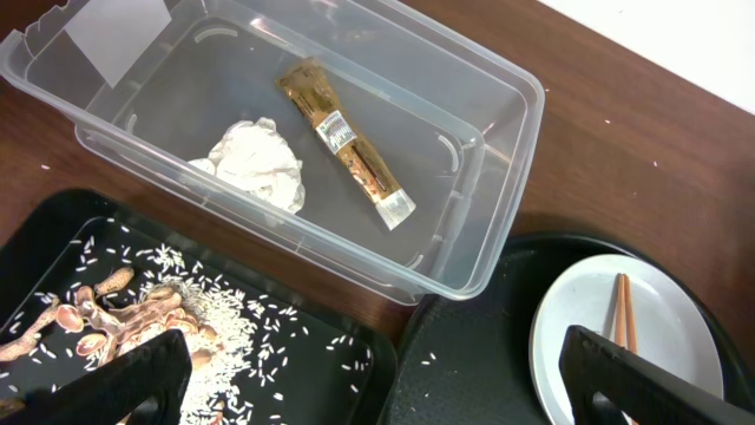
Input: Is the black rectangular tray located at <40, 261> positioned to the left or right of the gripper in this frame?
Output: Left.
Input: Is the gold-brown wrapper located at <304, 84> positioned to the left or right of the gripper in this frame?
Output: Left.
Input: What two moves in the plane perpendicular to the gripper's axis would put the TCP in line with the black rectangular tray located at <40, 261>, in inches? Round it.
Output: 10 inches to the left; 3 inches down.
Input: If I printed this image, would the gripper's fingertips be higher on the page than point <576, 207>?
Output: No.
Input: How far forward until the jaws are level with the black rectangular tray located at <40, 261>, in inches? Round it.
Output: 6 inches.
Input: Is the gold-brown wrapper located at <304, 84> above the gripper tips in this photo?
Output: Yes.
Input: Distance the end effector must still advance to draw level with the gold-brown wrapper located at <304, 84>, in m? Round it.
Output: 0.28 metres.
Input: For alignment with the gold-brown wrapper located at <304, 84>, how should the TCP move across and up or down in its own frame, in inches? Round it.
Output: 3 inches to the left; 1 inch up.
